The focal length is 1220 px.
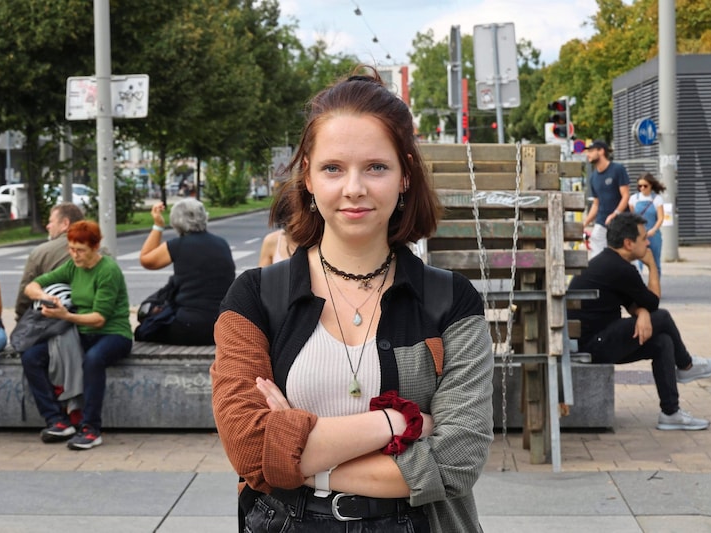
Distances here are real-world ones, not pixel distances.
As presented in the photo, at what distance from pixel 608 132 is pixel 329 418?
2761 inches

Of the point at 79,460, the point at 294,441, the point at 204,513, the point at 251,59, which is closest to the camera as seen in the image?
the point at 294,441

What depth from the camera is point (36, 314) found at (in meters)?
7.65

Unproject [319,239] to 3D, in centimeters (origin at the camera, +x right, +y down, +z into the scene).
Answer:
(-8, -6, 267)

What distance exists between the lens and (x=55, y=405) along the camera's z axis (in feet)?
24.9

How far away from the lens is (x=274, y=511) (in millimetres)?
2443

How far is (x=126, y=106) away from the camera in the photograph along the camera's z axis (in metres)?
13.6

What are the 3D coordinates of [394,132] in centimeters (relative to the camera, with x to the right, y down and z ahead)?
(8, -27, 248)

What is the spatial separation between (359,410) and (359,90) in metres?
0.66

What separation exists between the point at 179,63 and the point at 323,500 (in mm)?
31299

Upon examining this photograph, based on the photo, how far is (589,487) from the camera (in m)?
6.18

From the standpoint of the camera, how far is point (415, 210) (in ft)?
8.62

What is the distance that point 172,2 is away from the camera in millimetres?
32852

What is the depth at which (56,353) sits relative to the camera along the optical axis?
24.9 feet

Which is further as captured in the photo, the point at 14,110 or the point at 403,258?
the point at 14,110

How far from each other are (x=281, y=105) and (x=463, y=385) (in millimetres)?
64144

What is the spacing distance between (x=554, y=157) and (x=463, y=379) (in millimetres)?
4470

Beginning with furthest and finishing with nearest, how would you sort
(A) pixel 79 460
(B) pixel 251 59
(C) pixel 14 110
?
(B) pixel 251 59 → (C) pixel 14 110 → (A) pixel 79 460

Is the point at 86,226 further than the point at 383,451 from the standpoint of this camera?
Yes

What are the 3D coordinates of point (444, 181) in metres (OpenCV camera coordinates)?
(0.48, -0.46, 6.63)

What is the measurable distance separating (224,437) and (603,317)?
18.0 ft

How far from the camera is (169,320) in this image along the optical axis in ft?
26.6

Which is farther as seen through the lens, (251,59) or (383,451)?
(251,59)
